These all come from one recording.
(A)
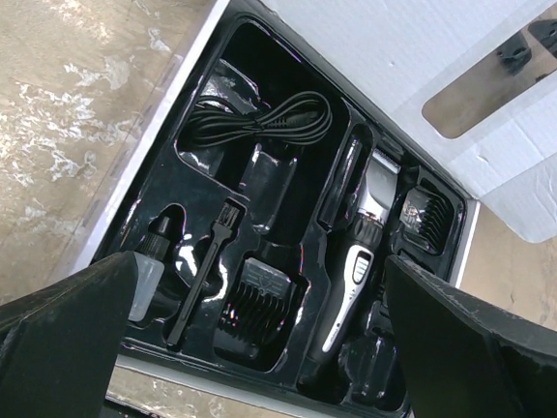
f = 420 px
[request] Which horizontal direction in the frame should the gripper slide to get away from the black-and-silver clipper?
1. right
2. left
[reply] 2.
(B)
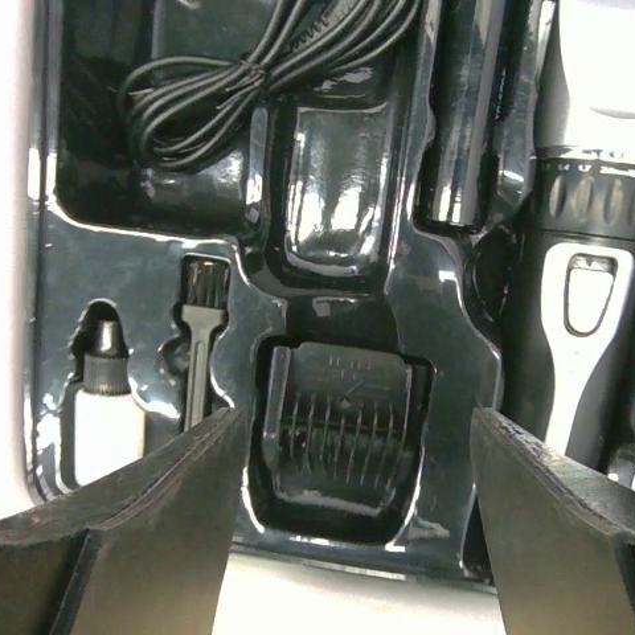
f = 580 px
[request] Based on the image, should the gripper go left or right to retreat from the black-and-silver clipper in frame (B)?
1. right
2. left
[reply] 2.
